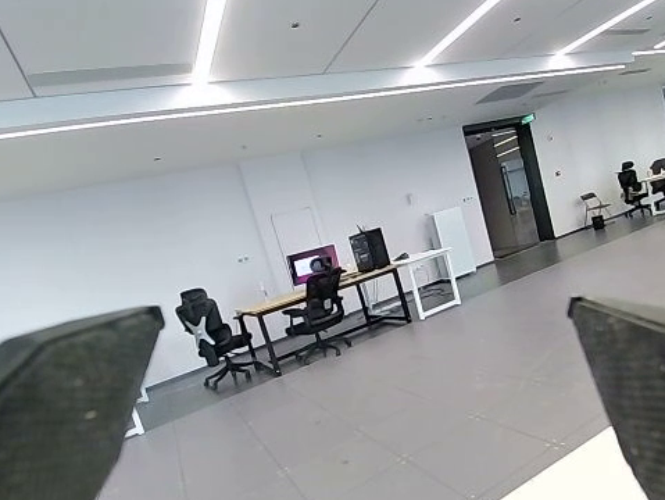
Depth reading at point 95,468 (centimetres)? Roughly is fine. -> 7
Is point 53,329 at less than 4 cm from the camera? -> no
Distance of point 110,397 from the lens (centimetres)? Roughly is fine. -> 7
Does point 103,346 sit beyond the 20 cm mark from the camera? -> no
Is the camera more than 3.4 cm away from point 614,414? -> yes
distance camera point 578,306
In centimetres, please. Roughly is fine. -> 9
